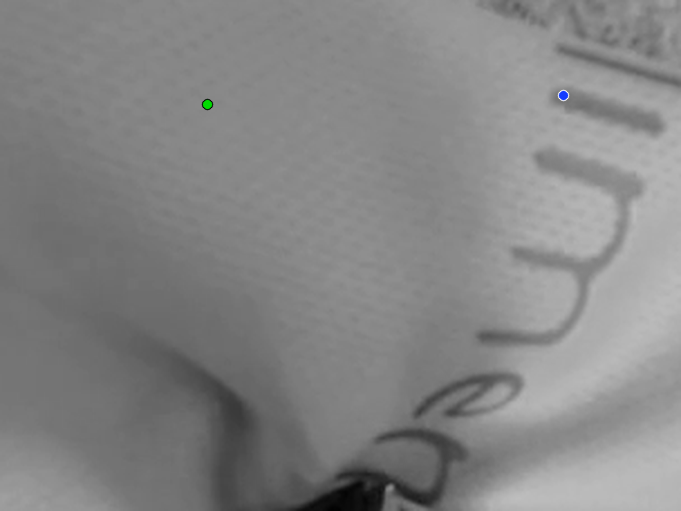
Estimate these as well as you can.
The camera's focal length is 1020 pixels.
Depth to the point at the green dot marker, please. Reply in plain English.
The camera sees the point at the green dot marker at a depth of 11.1 centimetres.

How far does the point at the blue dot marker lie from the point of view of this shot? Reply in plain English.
Relative to the camera, the point at the blue dot marker sits at a depth of 11.2 centimetres.

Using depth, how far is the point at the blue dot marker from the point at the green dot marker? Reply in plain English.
Straight-line distance, the point at the blue dot marker to the point at the green dot marker: 3.8 centimetres.

